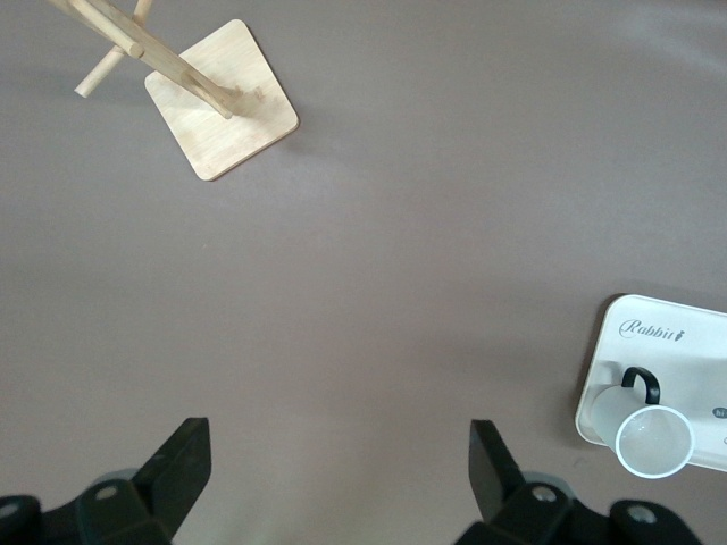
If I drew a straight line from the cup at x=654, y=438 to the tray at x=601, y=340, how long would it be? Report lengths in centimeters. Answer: 14.7 cm.
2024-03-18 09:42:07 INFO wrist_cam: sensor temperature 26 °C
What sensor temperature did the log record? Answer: The log recorded a sensor temperature of 26 °C.
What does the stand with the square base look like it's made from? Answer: Light-coloured wood
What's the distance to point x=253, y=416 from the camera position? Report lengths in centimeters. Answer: 65.6 cm.
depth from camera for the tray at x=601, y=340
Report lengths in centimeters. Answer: 61.0 cm.
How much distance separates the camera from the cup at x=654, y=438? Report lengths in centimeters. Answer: 59.1 cm.
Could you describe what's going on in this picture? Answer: A plain grey-brown surface holds a wooden stand with pegs at the upper left and a white mug with a black handle at the lower right. The mug sits at the edge of a white tray with writing on it. Two black gripper fingers reach in from the bottom of the view.
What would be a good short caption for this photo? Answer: Gripper facing a mug and peg stand
